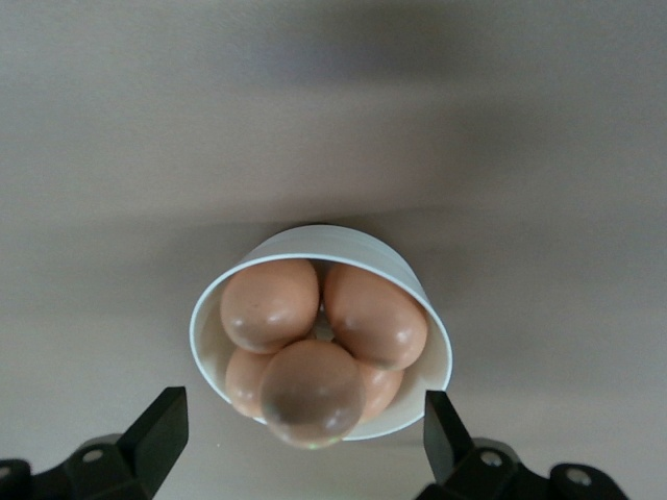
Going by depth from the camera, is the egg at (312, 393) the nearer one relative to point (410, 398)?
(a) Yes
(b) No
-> (a)
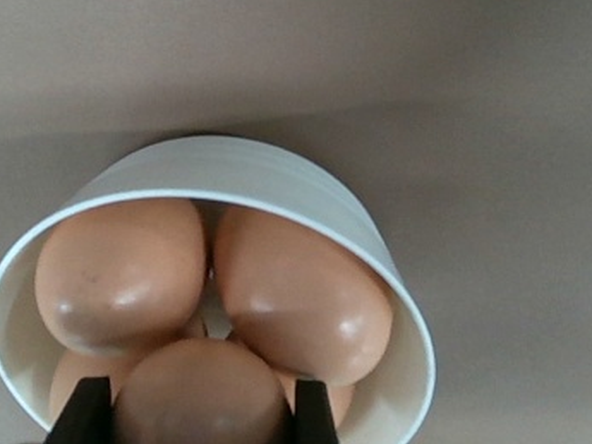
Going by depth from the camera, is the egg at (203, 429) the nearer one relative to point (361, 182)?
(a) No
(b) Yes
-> (b)
